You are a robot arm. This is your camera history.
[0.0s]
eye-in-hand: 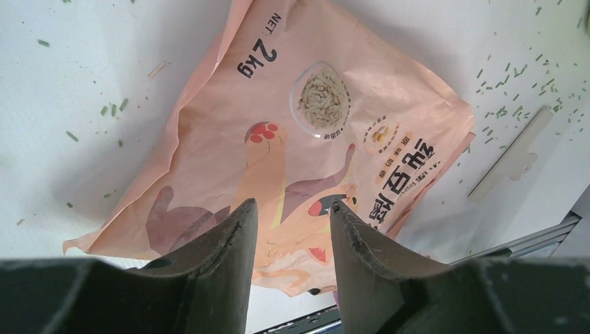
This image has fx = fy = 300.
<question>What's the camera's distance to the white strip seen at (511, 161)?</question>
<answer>About 41.2 cm.</answer>
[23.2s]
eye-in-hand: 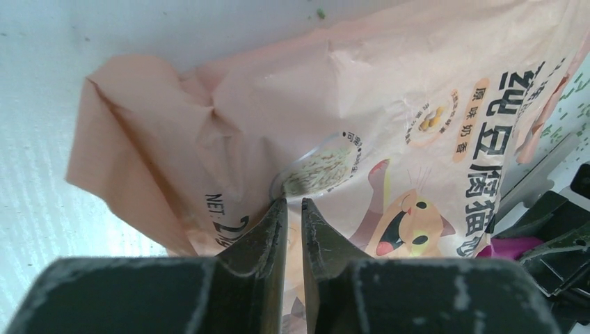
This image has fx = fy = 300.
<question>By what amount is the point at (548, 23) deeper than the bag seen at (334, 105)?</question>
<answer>About 3.7 cm.</answer>
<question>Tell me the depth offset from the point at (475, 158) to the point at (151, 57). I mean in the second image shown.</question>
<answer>About -9.7 cm.</answer>
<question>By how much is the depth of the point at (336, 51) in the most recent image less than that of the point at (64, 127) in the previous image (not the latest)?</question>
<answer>8.3 cm.</answer>
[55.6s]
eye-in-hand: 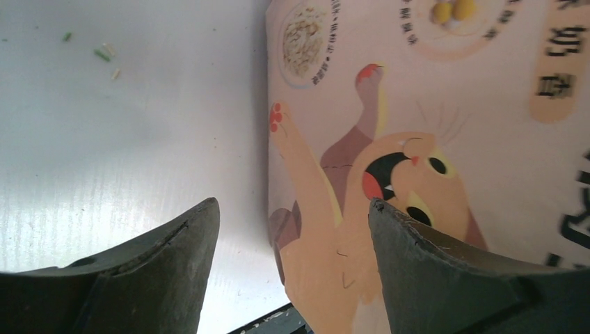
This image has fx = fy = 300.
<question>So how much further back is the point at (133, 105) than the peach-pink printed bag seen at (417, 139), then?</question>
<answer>About 4.8 cm.</answer>
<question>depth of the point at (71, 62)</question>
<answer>About 13.6 cm.</answer>
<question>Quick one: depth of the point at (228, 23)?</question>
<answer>About 18.9 cm.</answer>
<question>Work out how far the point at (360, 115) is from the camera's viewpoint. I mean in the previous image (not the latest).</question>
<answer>About 13.2 cm.</answer>
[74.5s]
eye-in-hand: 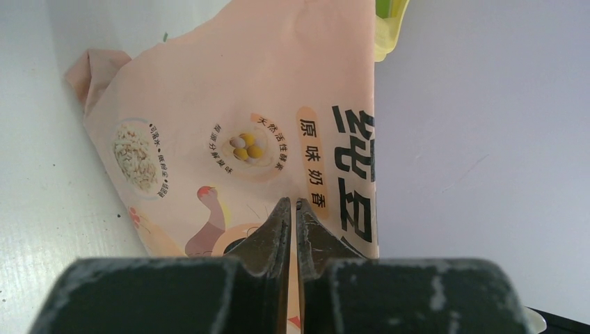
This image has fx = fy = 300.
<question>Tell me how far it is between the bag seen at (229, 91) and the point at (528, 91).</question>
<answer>About 67.7 cm.</answer>
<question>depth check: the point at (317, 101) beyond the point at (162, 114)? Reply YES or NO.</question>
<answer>NO.</answer>
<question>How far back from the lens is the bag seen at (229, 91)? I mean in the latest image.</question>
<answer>About 15.4 cm.</answer>
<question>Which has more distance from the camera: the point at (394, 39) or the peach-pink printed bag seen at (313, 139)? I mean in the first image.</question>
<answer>The point at (394, 39).</answer>
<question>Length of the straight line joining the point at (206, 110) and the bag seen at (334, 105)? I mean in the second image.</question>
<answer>About 5.1 cm.</answer>
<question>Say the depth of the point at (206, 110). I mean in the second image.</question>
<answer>About 10.0 cm.</answer>
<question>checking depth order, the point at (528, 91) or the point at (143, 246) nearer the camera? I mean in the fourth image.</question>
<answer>The point at (143, 246).</answer>
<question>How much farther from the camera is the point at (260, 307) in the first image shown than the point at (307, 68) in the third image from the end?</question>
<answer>28.9 cm.</answer>
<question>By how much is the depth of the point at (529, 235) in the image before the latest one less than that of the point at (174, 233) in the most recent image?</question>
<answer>12.8 cm.</answer>
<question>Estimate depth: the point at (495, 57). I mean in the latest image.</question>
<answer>About 60.5 cm.</answer>
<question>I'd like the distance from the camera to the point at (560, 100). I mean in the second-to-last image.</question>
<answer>About 7.8 cm.</answer>
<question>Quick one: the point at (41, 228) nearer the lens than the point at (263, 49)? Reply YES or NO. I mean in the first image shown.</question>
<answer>NO.</answer>
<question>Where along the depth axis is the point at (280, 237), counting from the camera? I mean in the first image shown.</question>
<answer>About 24.3 cm.</answer>
